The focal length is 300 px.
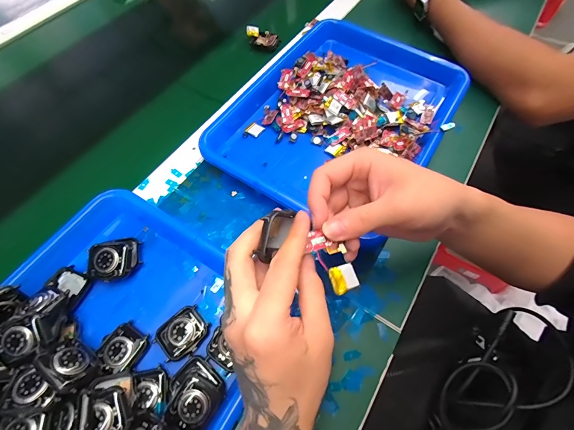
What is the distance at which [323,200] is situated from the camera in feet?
0.736

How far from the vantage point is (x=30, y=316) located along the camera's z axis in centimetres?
25.5

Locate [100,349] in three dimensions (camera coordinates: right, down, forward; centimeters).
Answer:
(-17.1, 12.3, 27.3)

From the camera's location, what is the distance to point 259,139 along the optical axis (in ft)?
1.289

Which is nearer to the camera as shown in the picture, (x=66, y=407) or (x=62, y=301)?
(x=66, y=407)

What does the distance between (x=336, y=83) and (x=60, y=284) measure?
1.317 ft

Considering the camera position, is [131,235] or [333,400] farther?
[131,235]

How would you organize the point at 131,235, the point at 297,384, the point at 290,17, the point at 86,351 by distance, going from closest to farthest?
the point at 297,384 < the point at 86,351 < the point at 131,235 < the point at 290,17

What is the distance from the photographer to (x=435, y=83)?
44.8 cm

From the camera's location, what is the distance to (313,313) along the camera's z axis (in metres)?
0.202

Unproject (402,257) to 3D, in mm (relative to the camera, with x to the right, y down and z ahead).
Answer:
(128, 47, 329)

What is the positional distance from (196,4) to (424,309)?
53.68 inches

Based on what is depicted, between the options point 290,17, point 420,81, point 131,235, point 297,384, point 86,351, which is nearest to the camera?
point 297,384

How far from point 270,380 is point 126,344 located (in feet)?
0.566

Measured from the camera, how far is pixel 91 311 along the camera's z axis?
295mm

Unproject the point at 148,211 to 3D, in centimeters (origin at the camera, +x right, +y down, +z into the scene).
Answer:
(-15.0, -0.3, 32.1)

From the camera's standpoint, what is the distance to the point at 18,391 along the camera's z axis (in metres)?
0.231

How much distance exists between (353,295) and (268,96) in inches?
11.43

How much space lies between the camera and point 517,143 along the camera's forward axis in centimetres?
57.3

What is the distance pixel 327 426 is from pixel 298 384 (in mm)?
117

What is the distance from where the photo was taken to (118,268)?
11.61 inches

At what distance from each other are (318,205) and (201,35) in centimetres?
139.3
